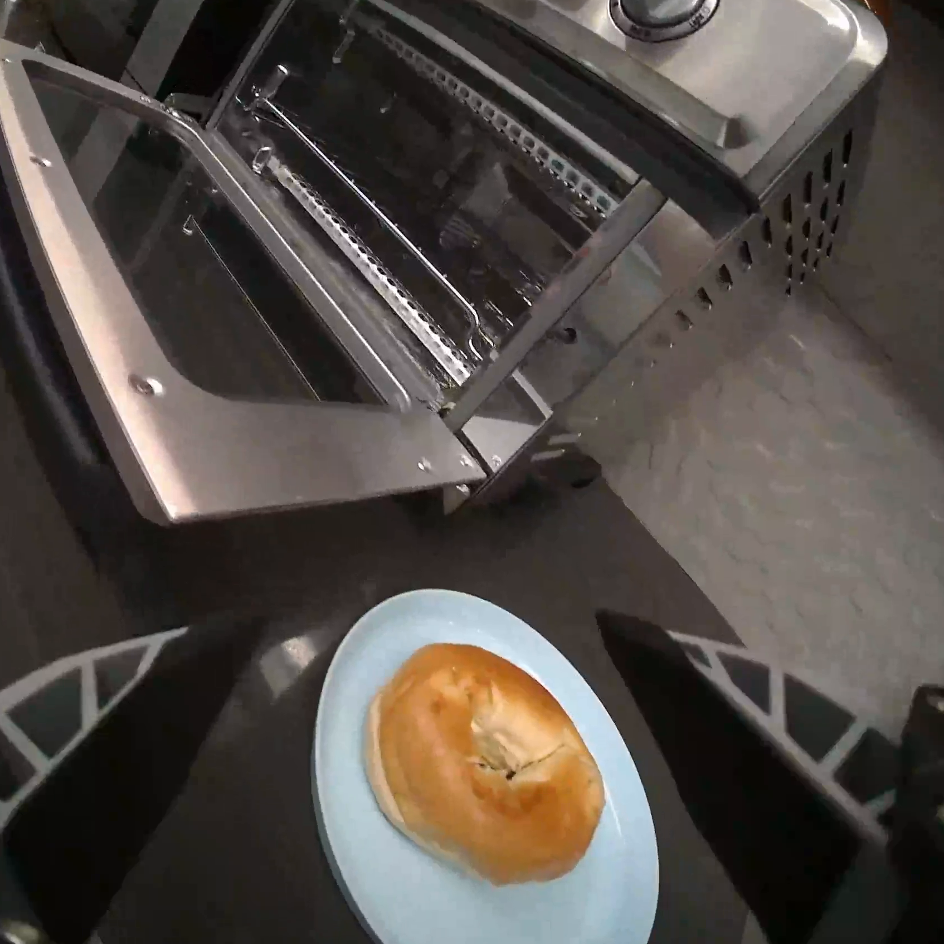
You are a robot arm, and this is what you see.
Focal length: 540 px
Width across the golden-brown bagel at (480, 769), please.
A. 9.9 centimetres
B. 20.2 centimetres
A. 9.9 centimetres
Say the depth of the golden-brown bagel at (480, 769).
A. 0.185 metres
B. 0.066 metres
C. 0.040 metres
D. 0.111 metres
A. 0.185 metres
